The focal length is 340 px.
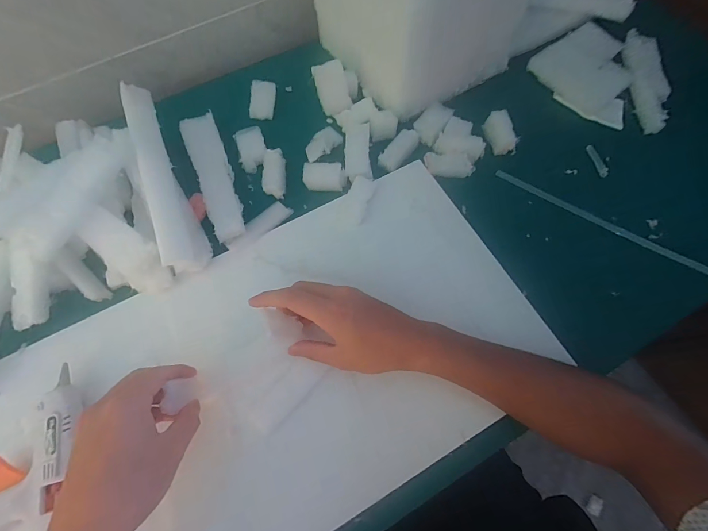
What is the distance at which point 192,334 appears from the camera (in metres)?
0.370

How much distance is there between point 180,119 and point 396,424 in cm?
45.6

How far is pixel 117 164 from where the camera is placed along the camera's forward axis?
1.225 ft

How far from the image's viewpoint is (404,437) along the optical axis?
34.2 centimetres

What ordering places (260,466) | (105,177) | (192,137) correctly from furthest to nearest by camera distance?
(192,137) → (105,177) → (260,466)

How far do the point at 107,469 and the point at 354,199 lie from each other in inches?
12.99

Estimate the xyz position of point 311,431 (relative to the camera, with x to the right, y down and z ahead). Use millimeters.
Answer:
(-42, 164, 340)

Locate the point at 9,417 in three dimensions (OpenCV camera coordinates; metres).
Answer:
(-0.341, 0.150, 0.339)

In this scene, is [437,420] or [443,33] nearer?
[437,420]

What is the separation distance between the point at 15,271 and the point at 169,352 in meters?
0.175

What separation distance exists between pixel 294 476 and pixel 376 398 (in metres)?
0.106

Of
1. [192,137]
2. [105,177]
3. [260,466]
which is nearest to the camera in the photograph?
[260,466]

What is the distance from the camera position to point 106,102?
0.486 metres

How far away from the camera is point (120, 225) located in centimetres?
36.0

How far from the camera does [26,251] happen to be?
343 millimetres

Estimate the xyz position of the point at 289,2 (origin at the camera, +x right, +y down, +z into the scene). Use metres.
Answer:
(-0.097, -0.399, 0.521)

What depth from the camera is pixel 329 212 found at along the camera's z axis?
415 millimetres

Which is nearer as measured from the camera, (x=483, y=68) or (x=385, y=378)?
(x=385, y=378)

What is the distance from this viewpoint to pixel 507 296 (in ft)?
1.256

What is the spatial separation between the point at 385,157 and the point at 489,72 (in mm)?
212

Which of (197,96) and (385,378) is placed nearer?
(385,378)

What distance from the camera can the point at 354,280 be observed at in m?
0.401

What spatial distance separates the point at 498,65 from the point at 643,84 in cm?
20.8
